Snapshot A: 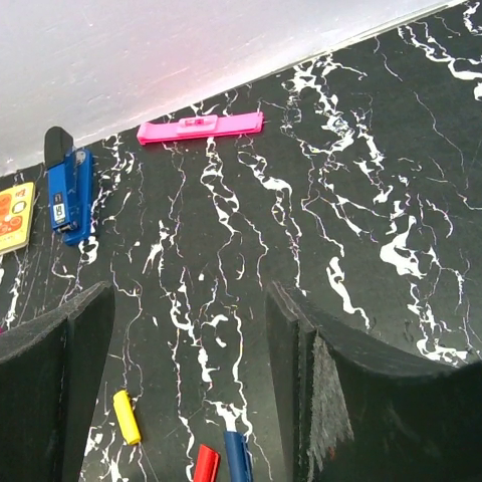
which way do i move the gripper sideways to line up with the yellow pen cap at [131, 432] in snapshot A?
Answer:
left
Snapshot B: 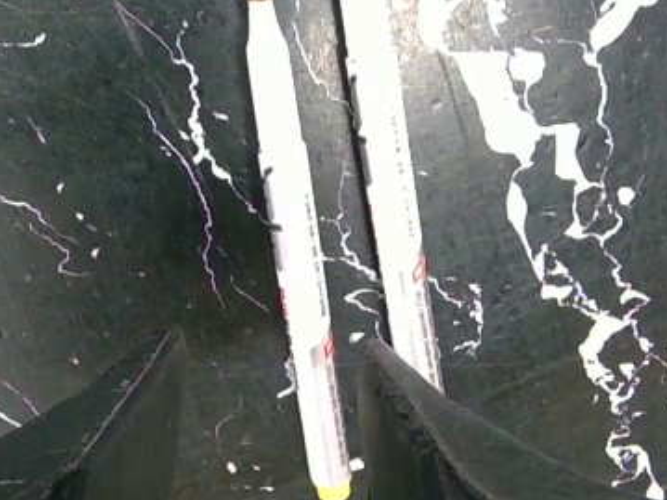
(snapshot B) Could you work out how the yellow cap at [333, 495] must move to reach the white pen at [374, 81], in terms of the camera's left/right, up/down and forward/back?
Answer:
right: 0.4 cm / up: 9.7 cm / back: 5.1 cm
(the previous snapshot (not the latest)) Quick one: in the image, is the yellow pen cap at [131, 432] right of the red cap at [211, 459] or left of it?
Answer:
left
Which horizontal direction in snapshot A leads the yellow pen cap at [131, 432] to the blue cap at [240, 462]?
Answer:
right
